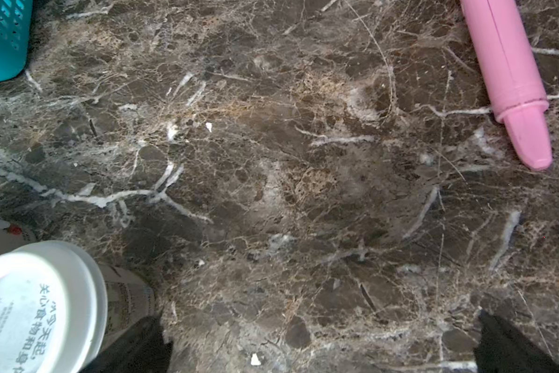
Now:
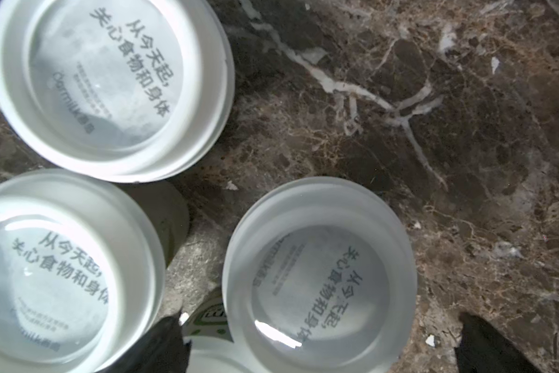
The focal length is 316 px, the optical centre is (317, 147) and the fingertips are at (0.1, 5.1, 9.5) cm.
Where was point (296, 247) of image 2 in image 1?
[7, 307]
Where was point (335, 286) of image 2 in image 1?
[41, 321]
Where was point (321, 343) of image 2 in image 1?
[31, 372]
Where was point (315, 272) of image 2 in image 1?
[24, 319]
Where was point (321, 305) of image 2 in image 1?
[30, 341]
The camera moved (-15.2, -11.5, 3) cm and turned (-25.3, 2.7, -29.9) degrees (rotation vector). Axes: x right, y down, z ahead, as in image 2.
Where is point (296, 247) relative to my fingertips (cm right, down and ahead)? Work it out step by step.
In image 1: (7, 307)
Lens distortion: small
With the camera's turn undone = (7, 307) rotated by (25.3, -2.7, 29.9) degrees = (-25, -15)
Shift in x = -25 - 296 = -321 px
Pixels from centre = -25 - 317 = -342 px
Depth = (focal length * move right - pixels from centre * move ahead) / shift = (316 * (-15.2) - (-342) * 3) / (-321) = (-4803.2 - (-1026)) / (-321) = -3777.2 / (-321) = 11.8 cm
Right of the camera ~ -0.8 cm
Down from the camera ~ 3.4 cm
From the fingertips = (right, down, depth) - fingertips = (-0.8, 3.4, 11.8) - (0.1, 5.1, 9.5) = (-0.9, -1.7, 2.3) cm
Is that point where the fingertips would close? no
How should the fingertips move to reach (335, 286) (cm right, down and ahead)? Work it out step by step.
In image 1: (41, 321)
Lens distortion: small
With the camera's turn undone = (41, 321) rotated by (25.3, -2.7, 29.9) degrees = (10, 18)
Shift in x = 10 - 335 = -325 px
Pixels from centre = 10 - 317 = -307 px
Depth = (focal length * move right - pixels from centre * move ahead) / shift = (316 * (-15.2) - (-307) * 3) / (-325) = (-4803.2 - (-921)) / (-325) = -3882.2 / (-325) = 11.9 cm
Right of the camera ~ 0.7 cm
Down from the camera ~ 4.8 cm
From the fingertips = (right, down, depth) - fingertips = (0.7, 4.8, 11.9) - (0.1, 5.1, 9.5) = (0.6, -0.3, 2.4) cm
Is that point where the fingertips would close? no
